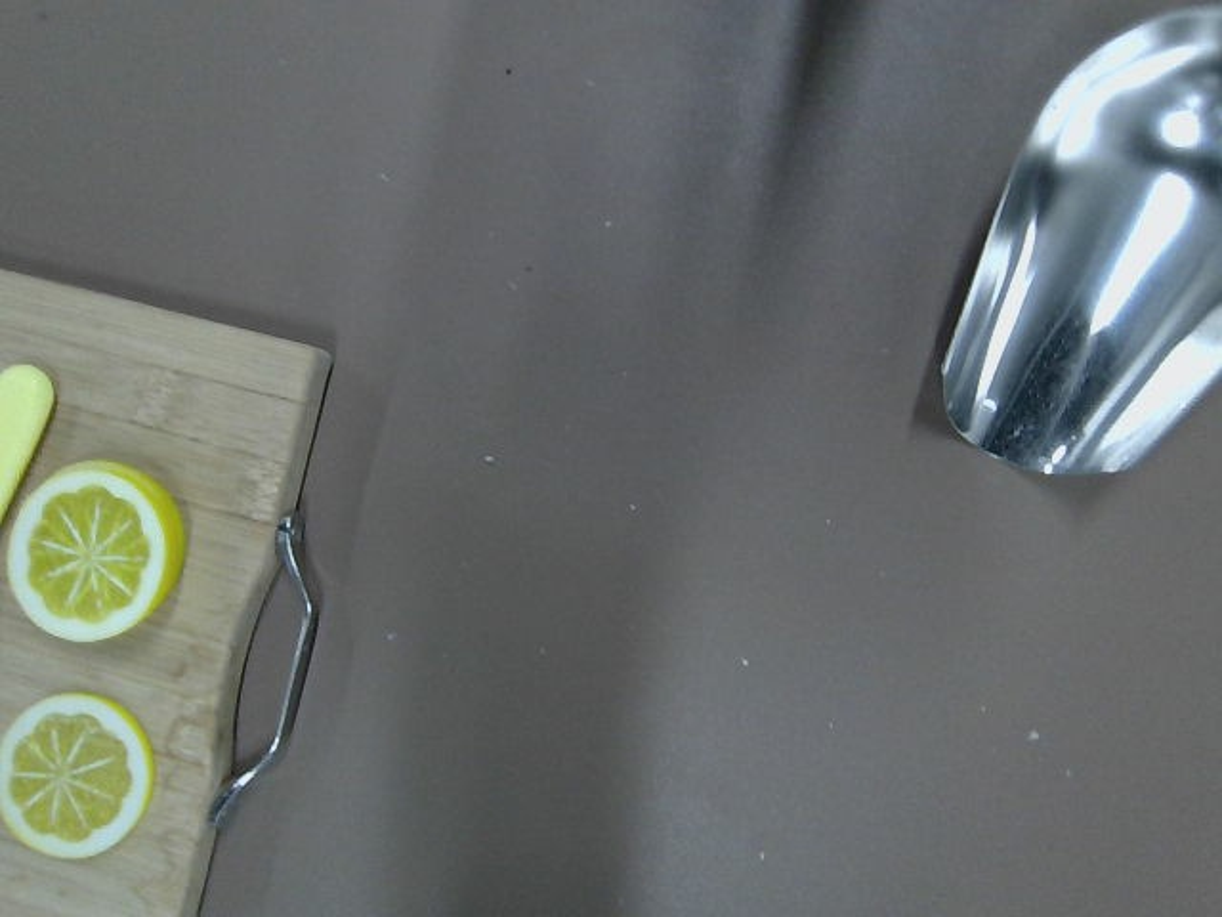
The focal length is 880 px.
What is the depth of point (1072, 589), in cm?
30.8
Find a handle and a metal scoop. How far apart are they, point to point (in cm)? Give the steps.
Handle: at (291, 530), depth ≈ 31.9 cm
Metal scoop: at (1089, 335), depth ≈ 28.7 cm
Difference across the image ≈ 27.9 cm
Depth difference = 31.9 - 28.7 = 3.2 cm
Straight-line distance = sqrt(difference across the image^2 + depth difference^2) = sqrt(27.9^2 + 3.2^2) = 28.1 cm
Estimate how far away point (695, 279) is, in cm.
31.9
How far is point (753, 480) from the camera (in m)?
0.317
